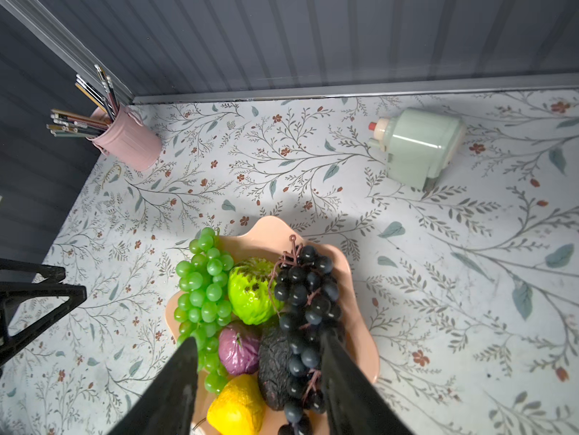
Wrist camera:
Question: How far away does the surface at (518, 291) sit from the point where this was shot?
Answer: Seen from the camera, the surface at (518, 291) lies at a depth of 27.7 cm.

Question: 32 cm — is the surface at (31, 315) closer than that to the camera? Answer yes or no.
Answer: No

Question: I need to know if the surface at (235, 280) is closer than 53 cm to the camera. Answer yes or no.
Answer: Yes

Question: Is the distance from the camera to the surface at (250, 221) smaller than the distance from the camera to the surface at (191, 381)? Answer yes or no.
Answer: No

